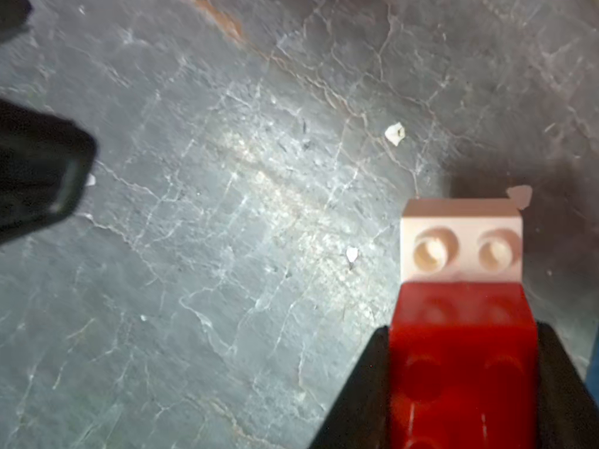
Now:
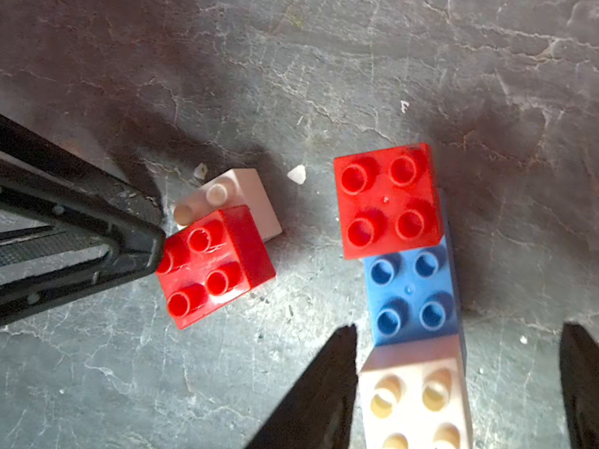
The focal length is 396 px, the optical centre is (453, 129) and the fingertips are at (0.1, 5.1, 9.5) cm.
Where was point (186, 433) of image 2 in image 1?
[281, 427]
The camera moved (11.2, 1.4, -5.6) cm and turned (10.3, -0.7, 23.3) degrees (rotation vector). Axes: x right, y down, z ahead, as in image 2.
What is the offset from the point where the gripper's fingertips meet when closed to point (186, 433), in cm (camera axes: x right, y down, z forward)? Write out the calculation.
Match in image 1: (281, 427)
Lens distortion: small
Corrected for the turn = (281, 427) rotated by (-10.3, 0.7, -23.3) degrees = (427, 610)
Disparity in x = 427 − 186 = 241 px
Pixels from centre = 427 − 453 = -26 px
Depth = (focal length × move right − pixels from centre × move ahead) ÷ disparity = (396 × 11.2 − (-26) × (-5.6)) ÷ 241 = (4435.2 − 145.6) ÷ 241 = 4289.6 ÷ 241 = 17.8 cm
Right of the camera ≈ -12.0 cm
Down from the camera ≈ 12.8 cm
Offset = (right, down, depth) − fingertips = (-12.0, 12.8, 17.8) − (0.1, 5.1, 9.5) = (-12.1, 7.7, 8.3) cm
Between the fingers? no
